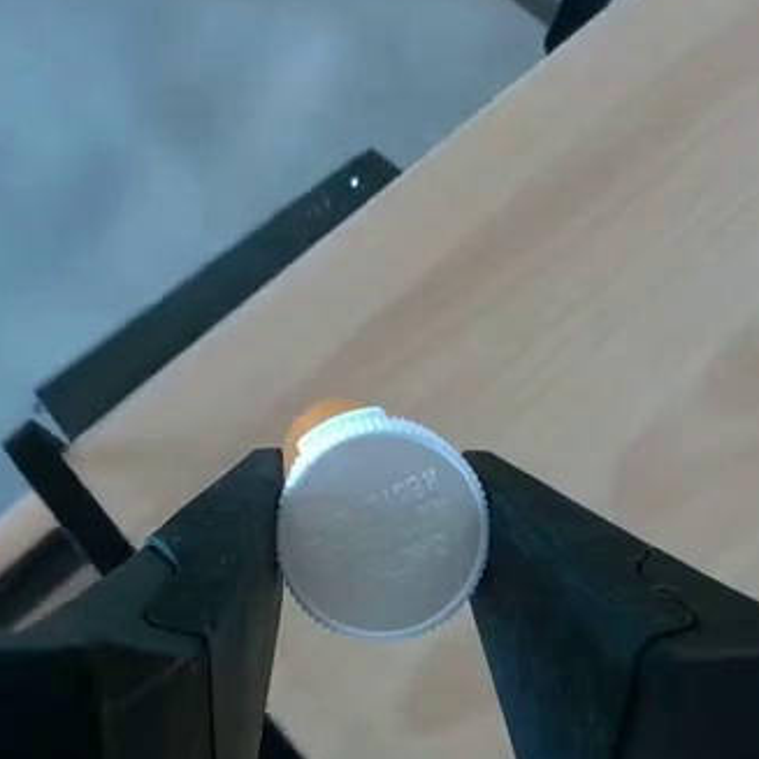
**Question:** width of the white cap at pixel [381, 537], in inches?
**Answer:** I'd put it at 1.0 in.

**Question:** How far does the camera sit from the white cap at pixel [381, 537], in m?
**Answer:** Estimated at 0.091 m.

